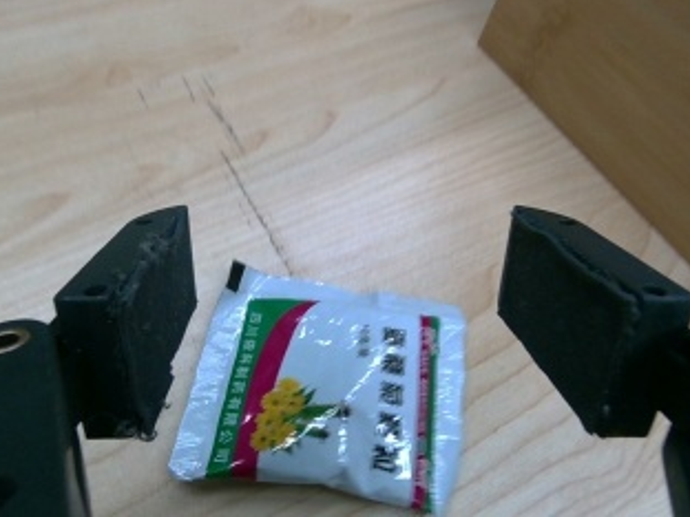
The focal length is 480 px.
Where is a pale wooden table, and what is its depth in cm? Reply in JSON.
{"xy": [14, 120], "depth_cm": 18.9}
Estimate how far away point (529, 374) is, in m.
0.158
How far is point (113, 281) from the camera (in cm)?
7.3
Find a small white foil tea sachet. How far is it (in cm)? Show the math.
Location: (323, 389)
Endpoints: (197, 368), (463, 423)
Size in pixels = √((463 − 197)² + (423 − 368)²) = 272 px
Physical size ≈ 8.1 cm
Depth = focal length × physical size ÷ size in pixels = 480 × 8.1 ÷ 272 = 14.3 cm
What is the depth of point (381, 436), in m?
0.132
